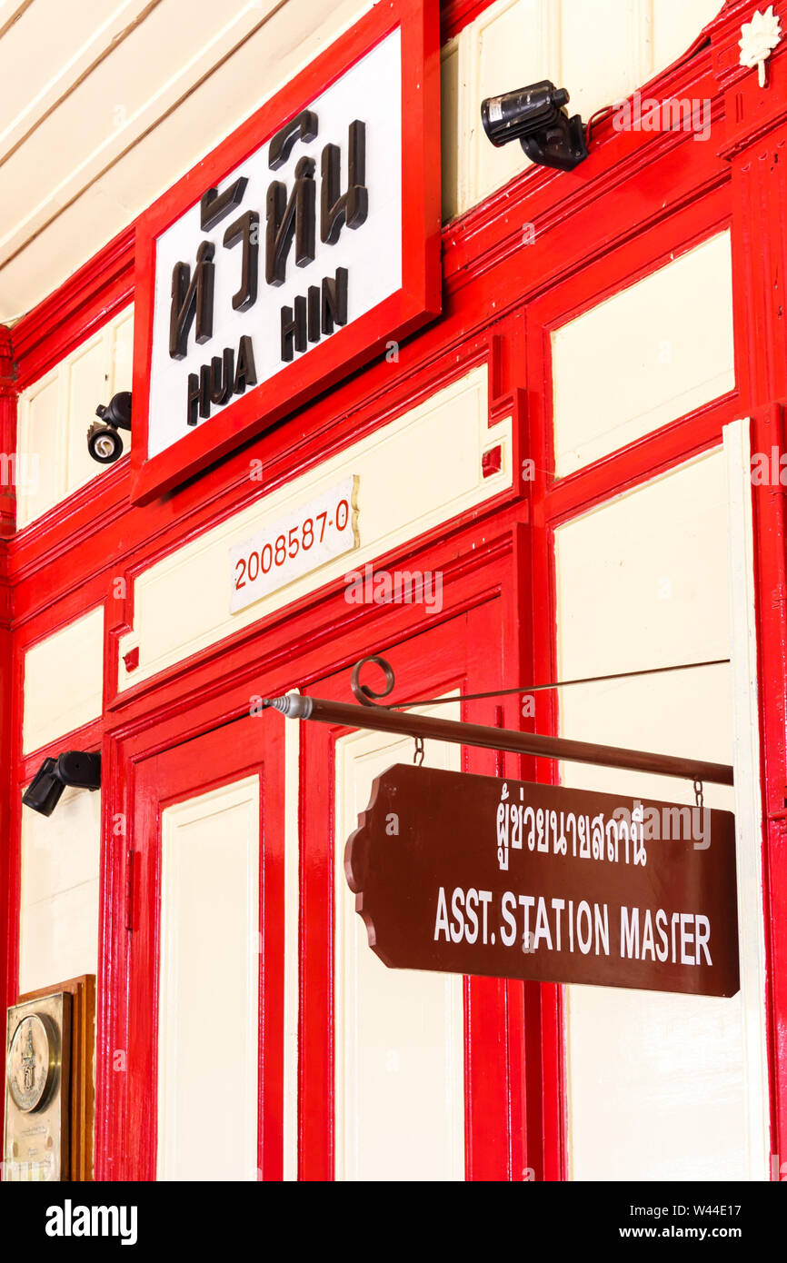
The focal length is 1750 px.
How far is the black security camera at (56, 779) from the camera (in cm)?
520.7
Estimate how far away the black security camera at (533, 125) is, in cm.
372.7
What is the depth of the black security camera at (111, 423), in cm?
532.4
